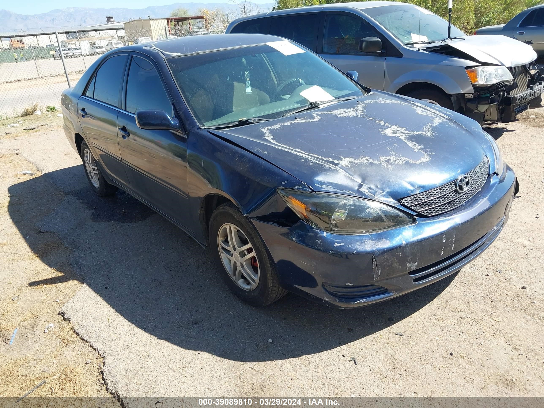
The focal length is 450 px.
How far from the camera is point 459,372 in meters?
2.49

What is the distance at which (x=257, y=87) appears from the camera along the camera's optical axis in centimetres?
374

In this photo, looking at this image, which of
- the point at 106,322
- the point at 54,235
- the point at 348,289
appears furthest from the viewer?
the point at 54,235

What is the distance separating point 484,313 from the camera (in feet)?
9.58

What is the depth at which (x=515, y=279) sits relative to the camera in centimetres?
323

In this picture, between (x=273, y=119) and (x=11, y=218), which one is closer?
(x=273, y=119)

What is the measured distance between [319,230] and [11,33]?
25.7 metres

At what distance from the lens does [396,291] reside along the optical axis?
2625 millimetres

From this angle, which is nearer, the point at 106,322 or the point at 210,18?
the point at 106,322

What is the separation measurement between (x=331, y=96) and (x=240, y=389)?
254 cm

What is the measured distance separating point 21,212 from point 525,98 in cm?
660

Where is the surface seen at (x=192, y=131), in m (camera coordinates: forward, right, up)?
(3.32, -0.59, 0.53)

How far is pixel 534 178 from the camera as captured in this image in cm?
491

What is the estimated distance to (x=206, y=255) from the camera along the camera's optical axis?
4.05 metres

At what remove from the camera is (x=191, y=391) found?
2.56 m

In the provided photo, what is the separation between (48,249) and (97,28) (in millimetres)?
28684

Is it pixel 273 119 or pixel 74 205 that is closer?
pixel 273 119

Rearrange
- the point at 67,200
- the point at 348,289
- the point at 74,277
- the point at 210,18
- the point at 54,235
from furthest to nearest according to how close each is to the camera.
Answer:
the point at 210,18
the point at 67,200
the point at 54,235
the point at 74,277
the point at 348,289

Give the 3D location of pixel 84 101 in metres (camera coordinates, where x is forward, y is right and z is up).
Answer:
(5.09, -2.12, 1.16)

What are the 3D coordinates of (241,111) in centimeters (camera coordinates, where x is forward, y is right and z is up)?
(355, -24, 73)

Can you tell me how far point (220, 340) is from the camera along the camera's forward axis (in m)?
2.94

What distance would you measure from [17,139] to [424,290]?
9112mm

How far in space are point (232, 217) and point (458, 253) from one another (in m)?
1.45
